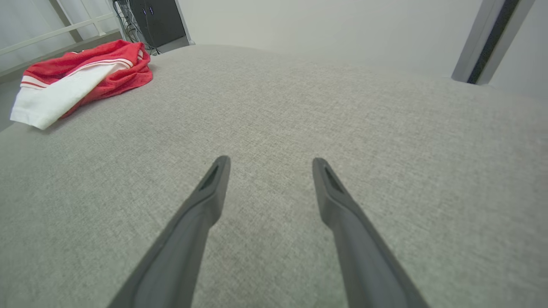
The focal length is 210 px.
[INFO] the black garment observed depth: No black garment visible.
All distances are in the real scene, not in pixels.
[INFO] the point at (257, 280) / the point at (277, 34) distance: 70.3 cm.
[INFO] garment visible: Yes.
